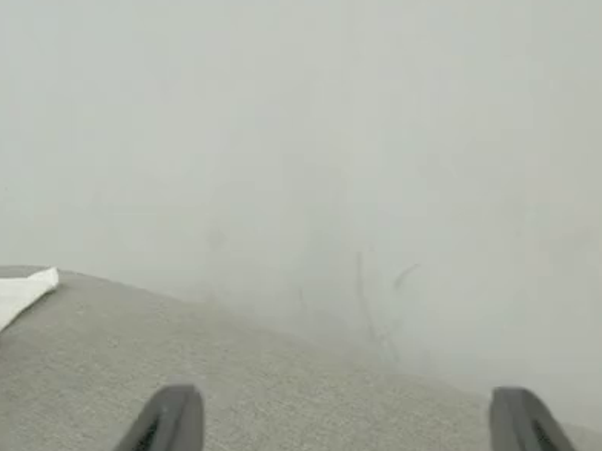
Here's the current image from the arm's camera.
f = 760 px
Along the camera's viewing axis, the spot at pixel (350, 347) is 58.8 cm out.
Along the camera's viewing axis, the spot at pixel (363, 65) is 50.6 cm out.
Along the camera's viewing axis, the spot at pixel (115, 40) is 63.2 cm out.
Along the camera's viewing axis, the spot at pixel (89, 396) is 36.5 cm out.
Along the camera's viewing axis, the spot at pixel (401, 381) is 39.9 cm out.
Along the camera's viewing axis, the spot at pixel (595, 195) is 43.8 cm out.
